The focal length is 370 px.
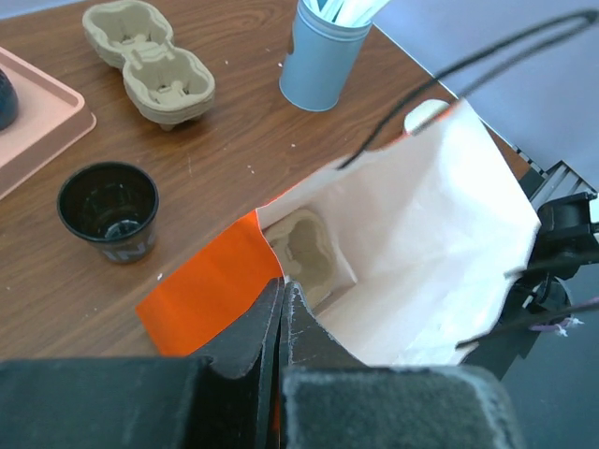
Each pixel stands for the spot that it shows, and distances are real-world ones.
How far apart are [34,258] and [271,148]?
0.332 m

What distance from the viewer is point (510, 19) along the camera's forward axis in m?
0.646

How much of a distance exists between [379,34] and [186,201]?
0.561 m

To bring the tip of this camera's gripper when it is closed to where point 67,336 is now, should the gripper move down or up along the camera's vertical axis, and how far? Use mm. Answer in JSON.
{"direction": "down", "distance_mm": 89}

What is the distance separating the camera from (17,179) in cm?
42.8

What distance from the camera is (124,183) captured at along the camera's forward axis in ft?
1.276

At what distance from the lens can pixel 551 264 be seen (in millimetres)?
447

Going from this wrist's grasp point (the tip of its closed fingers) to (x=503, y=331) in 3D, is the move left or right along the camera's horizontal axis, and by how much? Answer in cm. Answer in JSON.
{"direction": "right", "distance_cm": 28.2}

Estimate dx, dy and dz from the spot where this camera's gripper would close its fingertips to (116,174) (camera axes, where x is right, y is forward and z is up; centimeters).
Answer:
(-18.9, 22.9, 8.0)

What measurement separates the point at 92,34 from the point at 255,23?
0.978 feet

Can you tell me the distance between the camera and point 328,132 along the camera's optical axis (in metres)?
0.597

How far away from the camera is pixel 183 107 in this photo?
0.467 metres

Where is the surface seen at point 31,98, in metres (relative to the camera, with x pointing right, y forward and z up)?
(-0.358, 0.471, 0.169)

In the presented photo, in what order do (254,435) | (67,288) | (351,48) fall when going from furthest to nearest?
(351,48) → (67,288) → (254,435)

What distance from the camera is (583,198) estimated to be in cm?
44.1

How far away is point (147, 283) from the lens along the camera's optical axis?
1.379 ft

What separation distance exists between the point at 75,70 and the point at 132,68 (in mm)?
122

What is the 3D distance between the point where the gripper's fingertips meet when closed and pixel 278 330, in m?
0.053

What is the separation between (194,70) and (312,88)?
178mm

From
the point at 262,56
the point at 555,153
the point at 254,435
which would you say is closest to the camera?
the point at 254,435

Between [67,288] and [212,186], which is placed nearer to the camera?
[67,288]

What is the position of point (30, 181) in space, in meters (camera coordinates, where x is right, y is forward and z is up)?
(-0.334, 0.438, 0.055)

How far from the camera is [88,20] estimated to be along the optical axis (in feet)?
1.614

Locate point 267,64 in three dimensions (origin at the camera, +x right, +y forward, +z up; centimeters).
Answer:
(-6.7, 63.4, 28.5)

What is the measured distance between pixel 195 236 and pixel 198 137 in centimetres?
15.9

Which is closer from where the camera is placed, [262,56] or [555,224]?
[555,224]

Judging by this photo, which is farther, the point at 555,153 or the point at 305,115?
the point at 555,153
